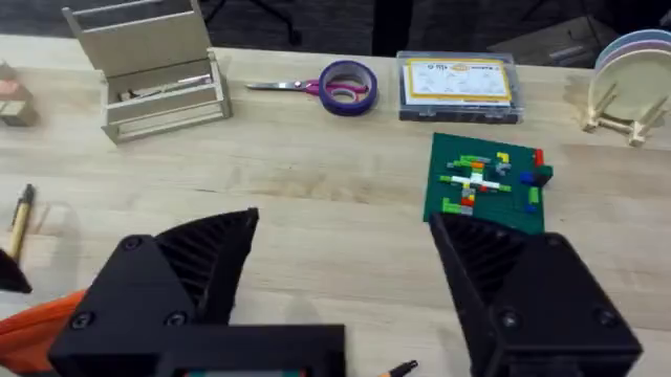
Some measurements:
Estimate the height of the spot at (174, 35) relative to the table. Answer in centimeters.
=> 9.4 cm
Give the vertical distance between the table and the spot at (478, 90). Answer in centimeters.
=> 3.8 cm
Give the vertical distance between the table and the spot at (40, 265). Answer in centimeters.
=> 0.0 cm
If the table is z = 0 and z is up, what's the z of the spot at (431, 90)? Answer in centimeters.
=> 3.7 cm
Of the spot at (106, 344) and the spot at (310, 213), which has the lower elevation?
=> the spot at (310, 213)
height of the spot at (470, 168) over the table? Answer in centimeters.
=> 2.3 cm
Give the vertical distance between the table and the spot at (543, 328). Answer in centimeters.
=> 38.2 cm
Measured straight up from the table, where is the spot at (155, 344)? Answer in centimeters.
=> 38.5 cm
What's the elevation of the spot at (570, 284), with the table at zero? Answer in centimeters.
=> 37.6 cm
